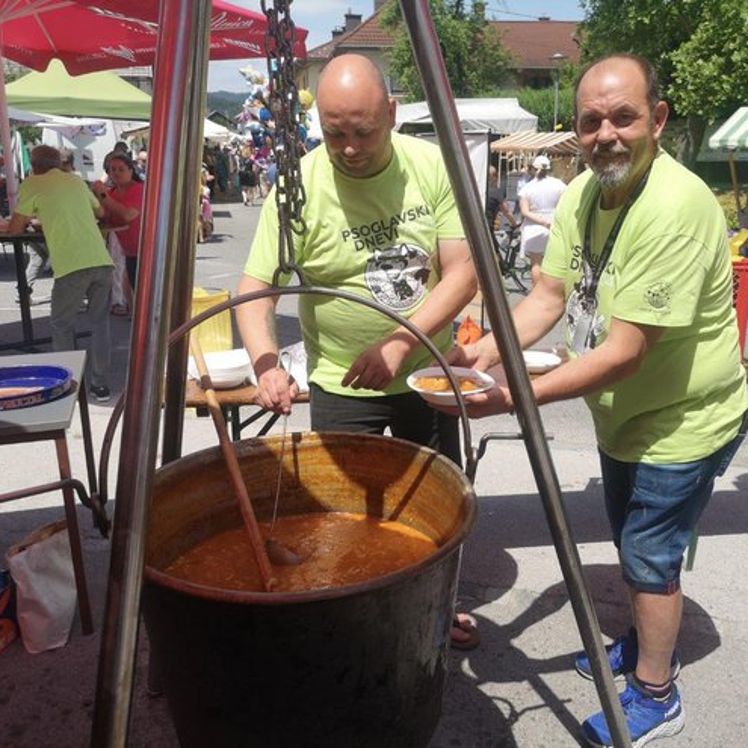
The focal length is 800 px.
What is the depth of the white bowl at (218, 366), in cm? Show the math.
Edges: (187, 375), (252, 370)
True size ~ 29.0 cm
Size in the image = sqrt((252 - 187)**2 + (375 - 370)**2) = 65 px
Depth = focal length * true size / size in the image = 800 * 29.0 / 65 = 356.9 cm
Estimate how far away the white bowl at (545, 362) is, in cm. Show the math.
Edges: (524, 361), (562, 361)
True size ~ 14.6 cm
Size in the image = 562 - 524 = 38 px
Depth = focal length * true size / size in the image = 800 * 14.6 / 38 = 307.4 cm
